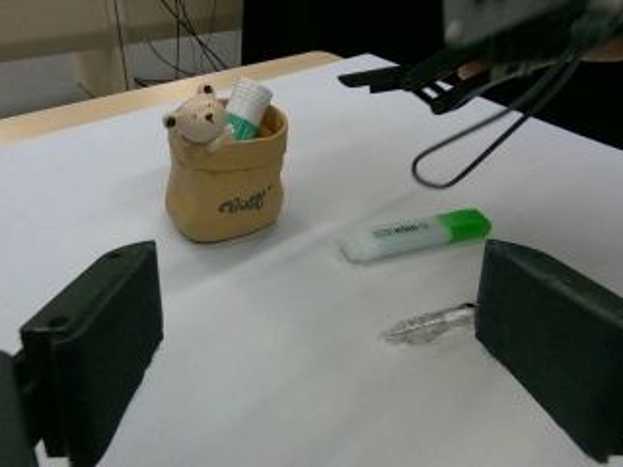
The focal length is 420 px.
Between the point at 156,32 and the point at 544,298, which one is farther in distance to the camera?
the point at 156,32

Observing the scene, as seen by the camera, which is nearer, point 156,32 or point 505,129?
point 505,129

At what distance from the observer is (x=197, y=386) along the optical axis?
0.689 feet

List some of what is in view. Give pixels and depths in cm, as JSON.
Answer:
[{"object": "tan pouch-shaped holder", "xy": [226, 183], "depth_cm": 26.2}, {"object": "white highlighter", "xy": [413, 234], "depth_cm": 30.6}, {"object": "white table", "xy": [8, 242], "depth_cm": 26.7}]

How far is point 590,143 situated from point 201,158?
469 mm

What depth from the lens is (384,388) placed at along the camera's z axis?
0.225m

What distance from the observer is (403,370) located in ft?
0.770

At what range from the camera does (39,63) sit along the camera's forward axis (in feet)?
7.033

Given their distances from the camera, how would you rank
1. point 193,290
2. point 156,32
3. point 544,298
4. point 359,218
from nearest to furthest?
1. point 544,298
2. point 193,290
3. point 359,218
4. point 156,32

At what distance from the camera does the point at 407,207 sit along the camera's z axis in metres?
0.357

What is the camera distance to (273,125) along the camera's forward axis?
11.56 inches

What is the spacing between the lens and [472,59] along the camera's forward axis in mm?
228

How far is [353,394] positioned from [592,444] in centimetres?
15.7

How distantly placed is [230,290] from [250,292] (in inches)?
0.48

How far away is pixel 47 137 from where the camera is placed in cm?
37.1

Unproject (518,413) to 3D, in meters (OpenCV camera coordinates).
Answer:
(0.107, 0.093, 0.224)

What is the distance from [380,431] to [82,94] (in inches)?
85.72

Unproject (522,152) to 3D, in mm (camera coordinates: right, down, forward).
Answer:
(224, -86, 463)
